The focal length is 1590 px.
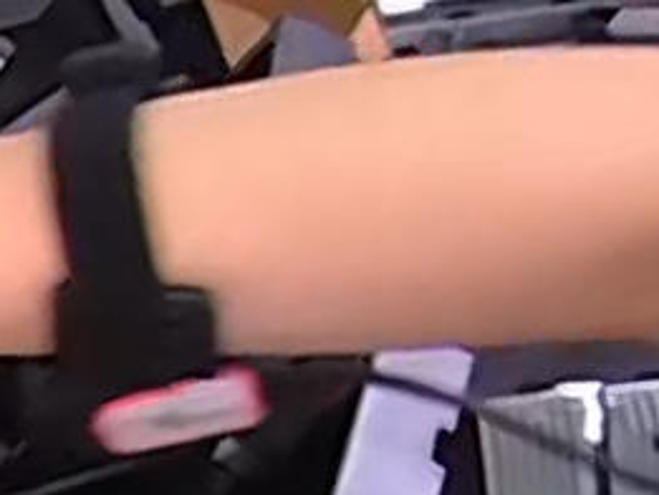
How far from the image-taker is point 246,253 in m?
0.334

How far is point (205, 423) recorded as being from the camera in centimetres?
38.6

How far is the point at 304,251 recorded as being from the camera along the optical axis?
337 mm

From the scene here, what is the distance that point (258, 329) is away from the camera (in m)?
0.342

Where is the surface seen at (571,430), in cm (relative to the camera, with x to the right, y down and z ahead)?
(9.1, 6.9, 59.2)

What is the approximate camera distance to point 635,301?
12.98 inches

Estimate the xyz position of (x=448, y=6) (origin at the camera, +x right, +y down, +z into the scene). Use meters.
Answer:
(0.086, -0.174, 1.148)

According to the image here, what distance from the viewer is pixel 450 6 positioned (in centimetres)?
114.7

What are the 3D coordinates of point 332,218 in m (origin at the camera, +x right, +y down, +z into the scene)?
(0.001, -0.006, 0.336)

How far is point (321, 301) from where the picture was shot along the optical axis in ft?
1.117

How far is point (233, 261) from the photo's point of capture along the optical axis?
334 mm

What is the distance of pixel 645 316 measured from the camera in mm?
333
